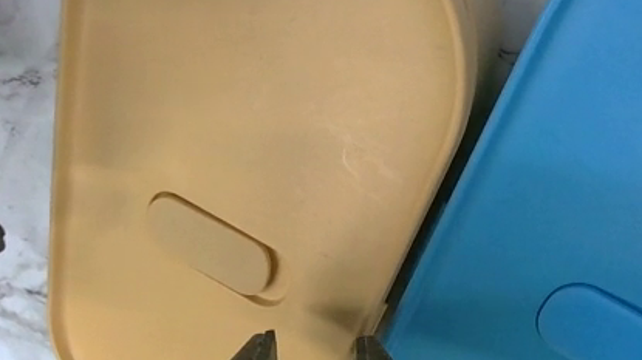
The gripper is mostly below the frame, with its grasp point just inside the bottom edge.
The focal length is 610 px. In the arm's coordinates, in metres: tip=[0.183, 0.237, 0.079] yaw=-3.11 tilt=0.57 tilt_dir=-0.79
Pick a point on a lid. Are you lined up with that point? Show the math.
Lid: at (269, 65)
Where the gripper would land: (337, 323)
Gap right in the picture ≈ -0.014 m
Gap up in the picture ≈ 0.064 m
Picture right, in the arm's axes = (cos(yaw), sin(yaw)) = (cos(-3.11), sin(-3.11)) = (-1.000, -0.032)
Picture up, in the arm's axes = (-sin(yaw), cos(yaw)) = (0.032, -1.000)
Move = gap right × picture right + gap up × picture up = -0.014 × (-1.000, -0.032) + 0.064 × (0.032, -1.000) = (0.016, -0.064) m
Target = tip + move = (0.183, 0.237) + (0.016, -0.064) = (0.199, 0.173) m
Distance to move = √(0.016² + (-0.064)²) = 0.066 m
Lined up (within 0.02 m)? 0.066 ≥ 0.02, so no
